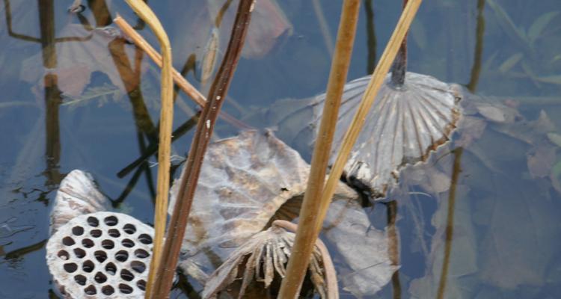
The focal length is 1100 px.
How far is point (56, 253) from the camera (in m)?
1.19
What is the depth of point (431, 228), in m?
1.30
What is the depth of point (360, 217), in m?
1.29
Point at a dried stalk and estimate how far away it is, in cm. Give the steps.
Position in the image: (174, 72)
Opposite edges: (114, 19), (250, 128)
Apparent size = sqrt((250 - 114)**2 + (128 - 19)**2) = 174 px
True size ~ 15.0 cm
Depth = focal length * true size / apparent size = 1100 * 15.0 / 174 = 94.8 cm
